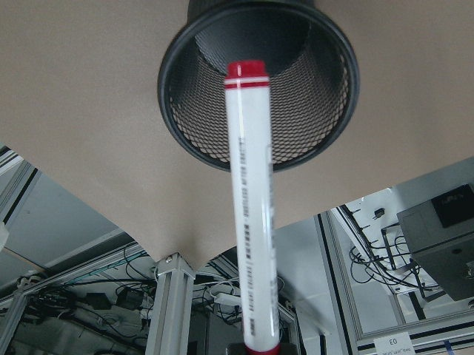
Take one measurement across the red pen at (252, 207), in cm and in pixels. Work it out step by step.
Real size ≈ 1.2 cm
Edges: (234, 208), (272, 207)
Size in the image = √((272 - 234)² + (208 - 207)²) = 38 px
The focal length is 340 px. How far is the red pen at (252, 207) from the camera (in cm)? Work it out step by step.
Distance = focal length · real size / size in the image = 340 · 1.2 / 38 = 10.7 cm
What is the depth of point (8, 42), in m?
0.243
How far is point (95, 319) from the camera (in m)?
2.193
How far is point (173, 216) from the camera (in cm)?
37.4
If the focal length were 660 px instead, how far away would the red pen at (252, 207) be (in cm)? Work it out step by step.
Distance = focal length · real size / size in the image = 660 · 1.2 / 38 = 20.8 cm
